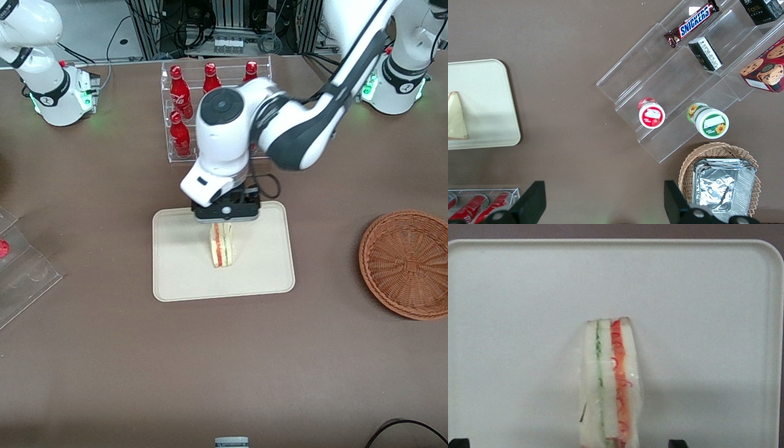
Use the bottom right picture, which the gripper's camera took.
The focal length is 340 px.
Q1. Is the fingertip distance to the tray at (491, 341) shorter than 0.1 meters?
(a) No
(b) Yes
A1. a

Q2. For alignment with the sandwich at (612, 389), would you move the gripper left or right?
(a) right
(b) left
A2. a

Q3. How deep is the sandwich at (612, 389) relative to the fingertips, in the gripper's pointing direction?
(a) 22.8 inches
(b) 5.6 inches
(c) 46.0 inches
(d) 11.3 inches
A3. b

